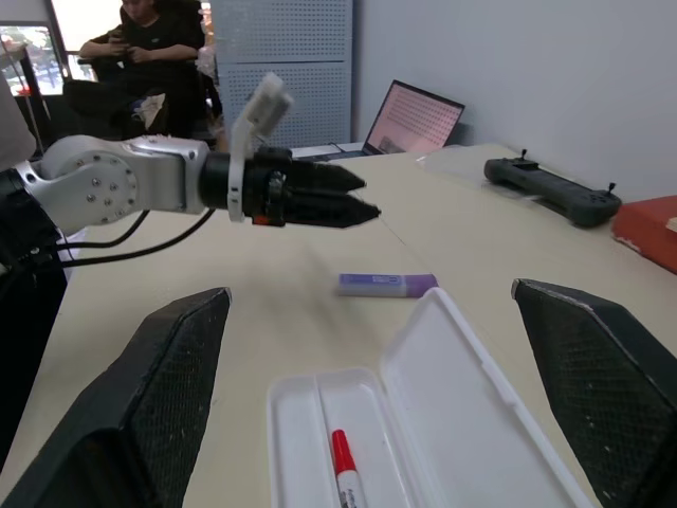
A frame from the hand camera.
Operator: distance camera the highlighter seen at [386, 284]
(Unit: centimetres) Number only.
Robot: 43.6
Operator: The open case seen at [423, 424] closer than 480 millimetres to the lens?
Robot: Yes.
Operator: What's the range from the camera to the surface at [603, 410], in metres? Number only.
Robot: 0.069
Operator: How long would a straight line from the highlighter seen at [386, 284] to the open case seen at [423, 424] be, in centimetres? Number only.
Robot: 18.3
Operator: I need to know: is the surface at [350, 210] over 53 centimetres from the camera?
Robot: No.
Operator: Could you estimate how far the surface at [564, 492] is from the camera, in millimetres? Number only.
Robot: 179
